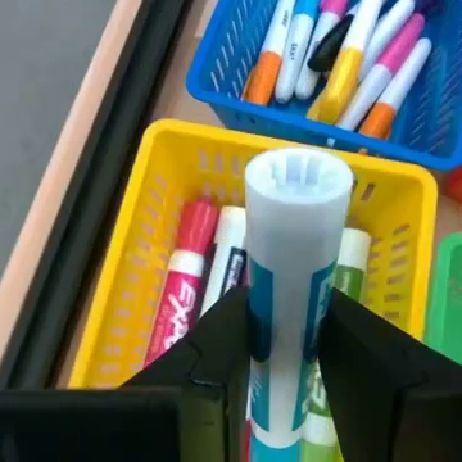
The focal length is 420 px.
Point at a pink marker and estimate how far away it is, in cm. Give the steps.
Position in the image: (175, 318)
Edges: (165, 279), (200, 288)
Apparent span = sqrt((200 - 165)^2 + (288 - 279)^2) = 36 px
Physical span: about 1.6 cm
Distance = focal length * physical span / apparent span = 420 * 1.6 / 36 = 18.7 cm
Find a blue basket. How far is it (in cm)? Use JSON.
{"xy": [429, 141], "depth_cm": 18.3}
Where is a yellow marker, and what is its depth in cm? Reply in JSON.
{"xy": [343, 81], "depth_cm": 19.5}
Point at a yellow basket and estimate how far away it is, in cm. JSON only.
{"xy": [195, 155], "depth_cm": 17.4}
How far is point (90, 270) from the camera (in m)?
0.20
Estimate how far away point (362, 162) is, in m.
0.16
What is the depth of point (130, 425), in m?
0.04
